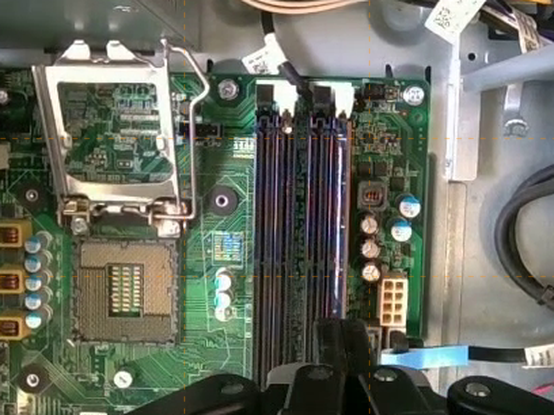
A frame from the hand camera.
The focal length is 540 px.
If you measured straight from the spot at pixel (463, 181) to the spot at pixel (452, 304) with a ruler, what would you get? ~5.4 centimetres.
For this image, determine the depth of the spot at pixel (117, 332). ~22.1 centimetres.
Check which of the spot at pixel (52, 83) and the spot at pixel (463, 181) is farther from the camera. The spot at pixel (463, 181).
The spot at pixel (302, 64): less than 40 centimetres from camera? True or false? True.
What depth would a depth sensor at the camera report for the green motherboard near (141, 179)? ~21.4 centimetres.
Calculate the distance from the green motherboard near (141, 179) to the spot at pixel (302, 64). ~7.9 centimetres.
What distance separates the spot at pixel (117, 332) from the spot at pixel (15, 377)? ~4.7 centimetres.
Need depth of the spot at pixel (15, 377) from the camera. ~22.7 centimetres.
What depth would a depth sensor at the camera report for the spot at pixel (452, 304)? ~23.1 centimetres.
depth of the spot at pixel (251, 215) ~21.4 centimetres.
